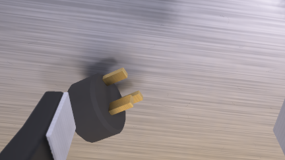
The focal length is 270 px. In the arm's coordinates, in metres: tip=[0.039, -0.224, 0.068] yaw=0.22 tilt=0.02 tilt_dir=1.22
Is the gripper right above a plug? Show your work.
Plug: pixel (100, 105)
Where the gripper would land: (166, 31)
Error right in the image ≈ -0.041 m
Error up in the image ≈ -0.033 m
Image right, in the arm's axes = (cos(yaw), sin(yaw)) = (cos(0.22), sin(0.22)) = (0.976, 0.218)
Image up, in the arm's axes = (-sin(yaw), cos(yaw)) = (-0.218, 0.976)
Move = error right × image right + error up × image up = -0.041 × (0.976, 0.218) + (-0.033) × (-0.218, 0.976) = (-0.033, -0.041) m
Target = tip + move = (0.039, -0.224) + (-0.033, -0.041) = (0.006, -0.265) m
Distance to move = √((-0.033)² + (-0.041)²) = 0.053 m
Lined up (within 0.02 m)? 0.053 ≥ 0.02, so no
